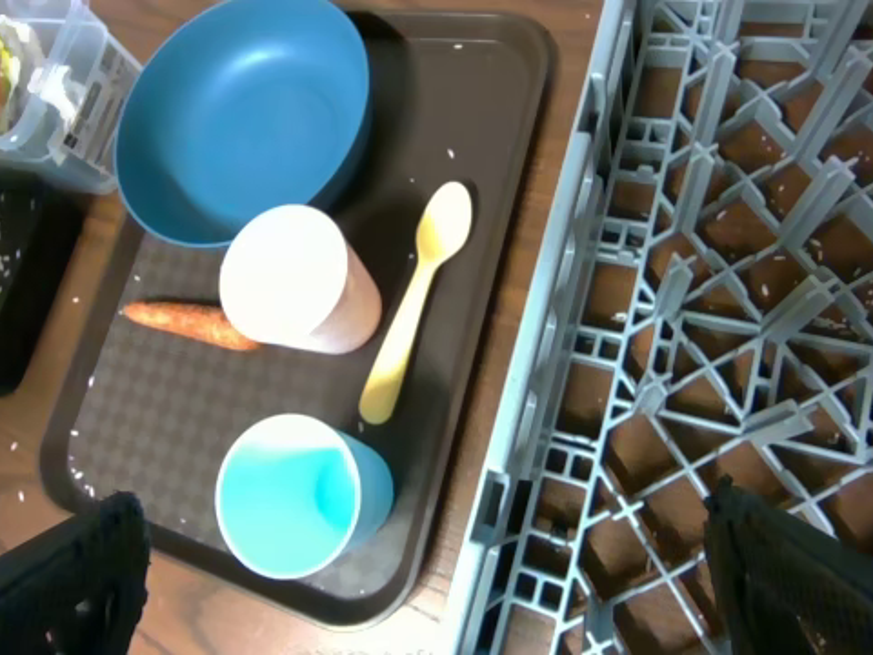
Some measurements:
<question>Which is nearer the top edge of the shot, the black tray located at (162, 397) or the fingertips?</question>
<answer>the black tray located at (162, 397)</answer>
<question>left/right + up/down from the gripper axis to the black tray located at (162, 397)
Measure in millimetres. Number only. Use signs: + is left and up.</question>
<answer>181, -150</answer>
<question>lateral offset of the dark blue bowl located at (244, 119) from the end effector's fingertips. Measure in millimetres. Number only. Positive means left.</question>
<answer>136</answer>
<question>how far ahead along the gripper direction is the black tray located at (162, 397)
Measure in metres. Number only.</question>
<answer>0.287</answer>
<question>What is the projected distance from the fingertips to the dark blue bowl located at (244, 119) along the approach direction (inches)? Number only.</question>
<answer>16.3</answer>
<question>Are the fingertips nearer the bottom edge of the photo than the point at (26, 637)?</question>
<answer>no</answer>
